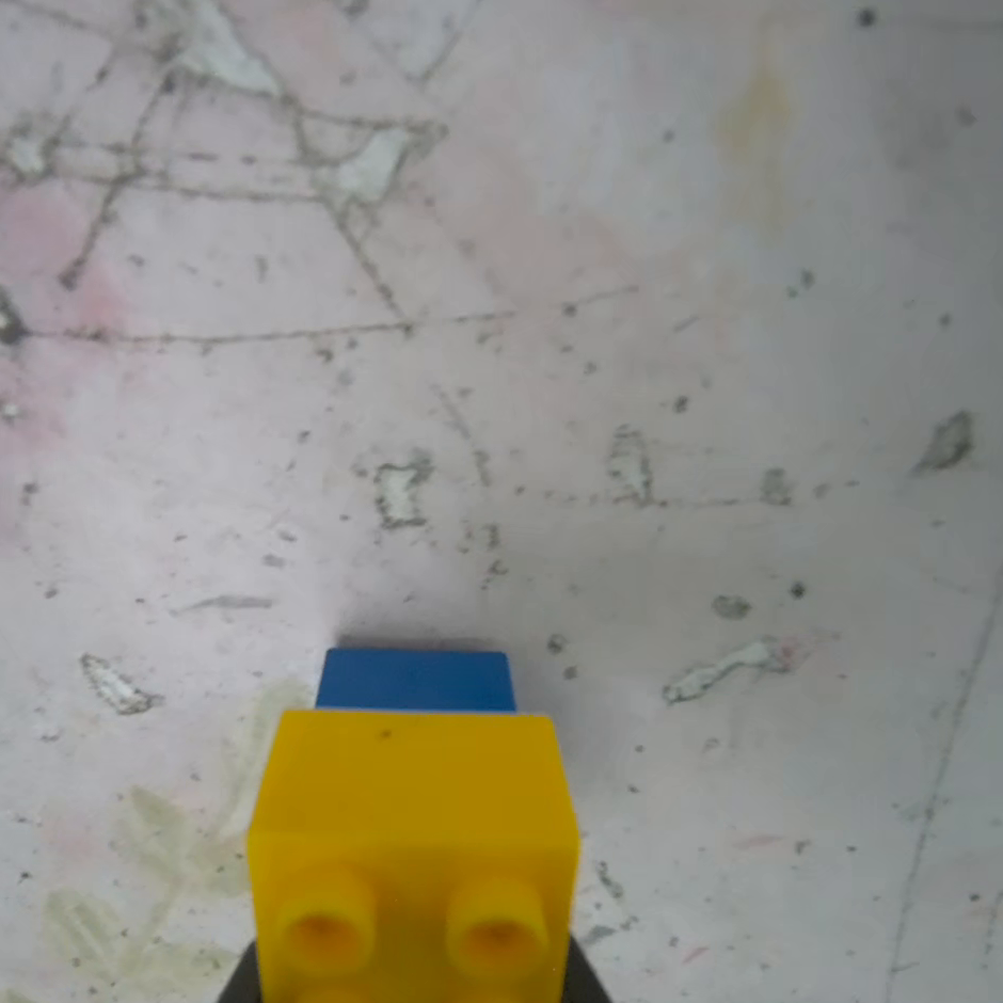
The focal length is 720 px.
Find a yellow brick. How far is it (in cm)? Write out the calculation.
Location: (411, 825)
Endpoints: (259, 966), (563, 966)
Size in pixels = 563 - 259 = 304 px
Actual size ≈ 3.2 cm
Depth = focal length · actual size / size in pixels = 720 · 3.2 / 304 = 7.6 cm
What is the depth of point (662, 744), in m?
0.14
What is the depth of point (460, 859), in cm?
7.1
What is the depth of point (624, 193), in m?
0.10
